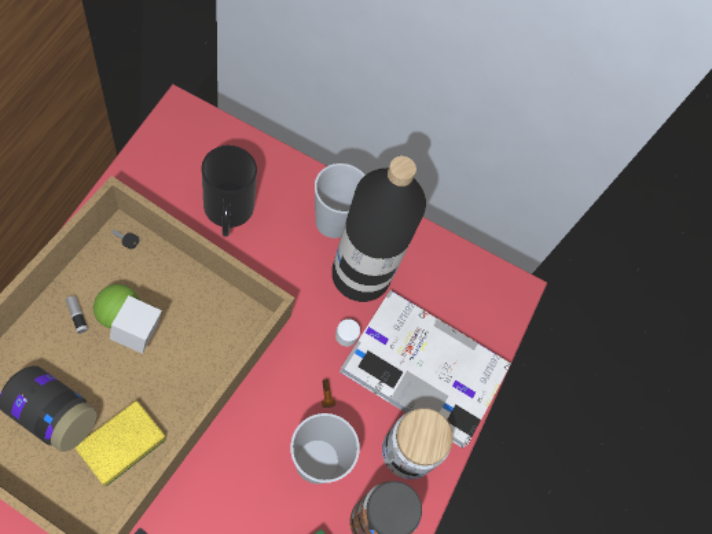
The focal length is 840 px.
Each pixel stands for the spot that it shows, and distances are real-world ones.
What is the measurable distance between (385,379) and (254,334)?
0.190 m

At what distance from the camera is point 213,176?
1207 mm

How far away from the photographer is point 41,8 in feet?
3.819

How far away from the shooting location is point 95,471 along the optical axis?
1.036m

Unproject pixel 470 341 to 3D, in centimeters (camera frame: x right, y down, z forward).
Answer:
(16.2, 10.5, 118.3)

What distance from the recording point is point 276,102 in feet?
4.883

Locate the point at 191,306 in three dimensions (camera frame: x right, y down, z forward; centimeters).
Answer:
(-22.6, 5.5, 116.3)

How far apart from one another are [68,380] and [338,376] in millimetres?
355

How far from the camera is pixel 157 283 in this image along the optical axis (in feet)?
3.837

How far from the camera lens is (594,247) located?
2194mm

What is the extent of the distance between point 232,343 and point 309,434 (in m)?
0.169

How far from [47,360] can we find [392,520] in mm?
499

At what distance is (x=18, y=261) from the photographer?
1486 mm

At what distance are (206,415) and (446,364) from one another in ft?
1.104

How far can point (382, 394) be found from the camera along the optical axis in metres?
1.145

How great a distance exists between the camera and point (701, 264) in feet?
7.290

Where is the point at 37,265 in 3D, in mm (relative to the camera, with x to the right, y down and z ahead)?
(-406, -2, 1082)
